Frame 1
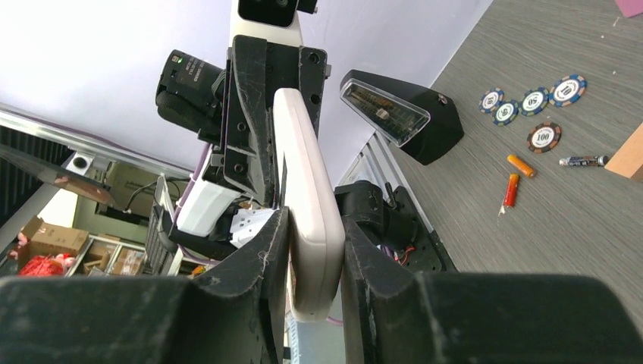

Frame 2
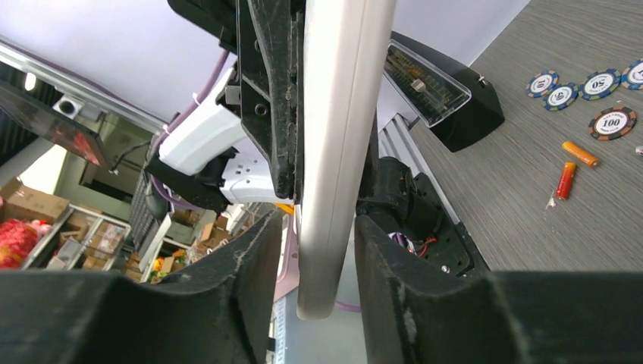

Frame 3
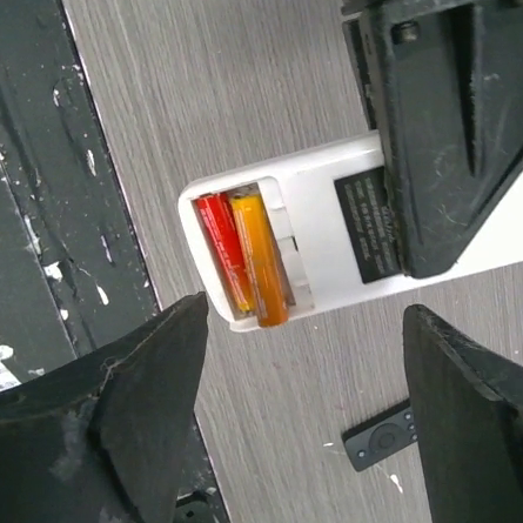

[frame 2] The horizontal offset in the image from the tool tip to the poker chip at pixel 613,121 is 310 millimetres right.
